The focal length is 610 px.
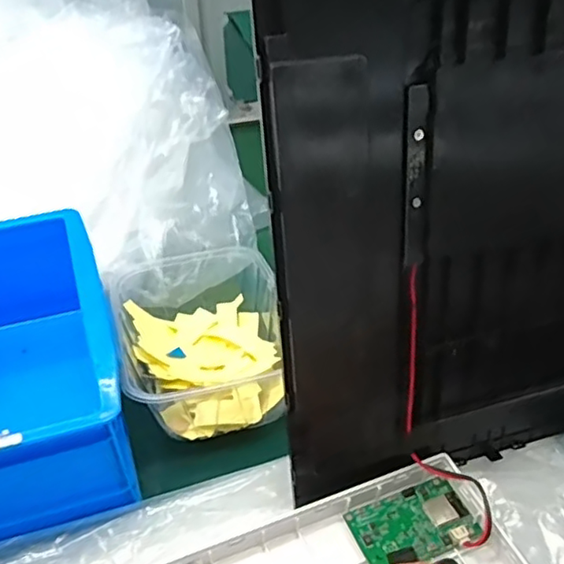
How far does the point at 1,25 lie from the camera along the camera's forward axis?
60.3cm

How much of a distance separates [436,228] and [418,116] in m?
0.052

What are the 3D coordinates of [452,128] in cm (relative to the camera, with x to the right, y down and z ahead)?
(7.5, -6.5, 27.8)

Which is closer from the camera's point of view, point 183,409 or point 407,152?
point 407,152

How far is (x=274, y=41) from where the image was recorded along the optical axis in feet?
0.750

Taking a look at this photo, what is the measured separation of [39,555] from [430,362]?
22.6 centimetres

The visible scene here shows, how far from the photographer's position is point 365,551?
0.300 metres

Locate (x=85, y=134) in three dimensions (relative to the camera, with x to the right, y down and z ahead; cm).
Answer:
(-16.8, -12.1, 54.7)

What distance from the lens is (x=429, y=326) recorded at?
11.89 inches

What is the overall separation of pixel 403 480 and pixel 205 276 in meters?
0.231

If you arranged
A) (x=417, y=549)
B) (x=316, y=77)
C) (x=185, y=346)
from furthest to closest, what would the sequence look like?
(x=185, y=346) > (x=417, y=549) > (x=316, y=77)

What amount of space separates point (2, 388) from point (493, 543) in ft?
1.068

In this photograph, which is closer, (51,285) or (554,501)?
(554,501)

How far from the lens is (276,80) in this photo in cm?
23.1

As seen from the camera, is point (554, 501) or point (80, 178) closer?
point (554, 501)

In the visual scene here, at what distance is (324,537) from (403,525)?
43 mm

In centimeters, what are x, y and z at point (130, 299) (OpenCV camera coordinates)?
(-11.1, 1.6, 45.1)

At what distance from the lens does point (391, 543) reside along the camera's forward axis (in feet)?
0.991

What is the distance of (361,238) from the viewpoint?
266 mm

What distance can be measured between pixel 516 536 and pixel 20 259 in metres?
0.361

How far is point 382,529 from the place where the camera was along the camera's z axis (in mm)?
309

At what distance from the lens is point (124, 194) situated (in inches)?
20.34

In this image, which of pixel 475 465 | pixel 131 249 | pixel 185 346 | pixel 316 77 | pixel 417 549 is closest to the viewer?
pixel 316 77
